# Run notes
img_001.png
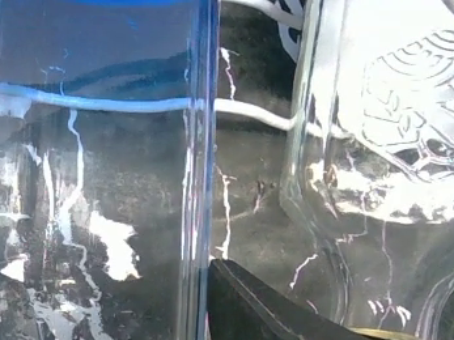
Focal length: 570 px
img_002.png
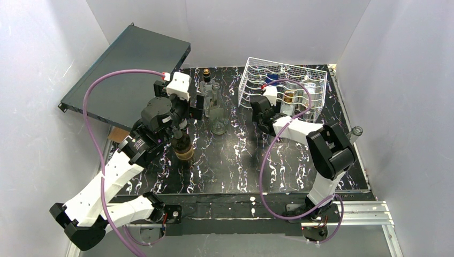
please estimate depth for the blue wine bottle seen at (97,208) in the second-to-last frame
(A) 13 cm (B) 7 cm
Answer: (A)
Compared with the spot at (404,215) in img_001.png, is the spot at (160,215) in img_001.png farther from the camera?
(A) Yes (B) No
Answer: (B)
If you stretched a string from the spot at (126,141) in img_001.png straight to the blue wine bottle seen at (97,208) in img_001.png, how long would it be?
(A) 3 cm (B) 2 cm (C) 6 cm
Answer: (B)
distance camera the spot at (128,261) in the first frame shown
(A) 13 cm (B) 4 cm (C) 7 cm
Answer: (A)
